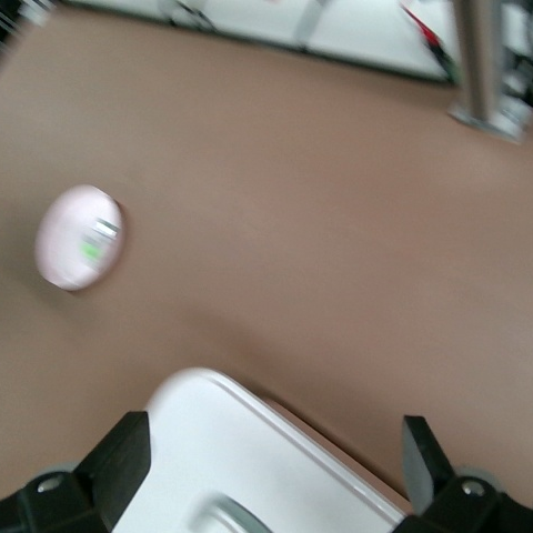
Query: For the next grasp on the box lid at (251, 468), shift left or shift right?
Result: For the box lid at (251, 468), it's left.
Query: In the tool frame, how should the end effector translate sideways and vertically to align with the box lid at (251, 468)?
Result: Move 3.8 cm left and 14.3 cm down.
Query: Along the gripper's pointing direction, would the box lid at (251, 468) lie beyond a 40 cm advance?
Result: No
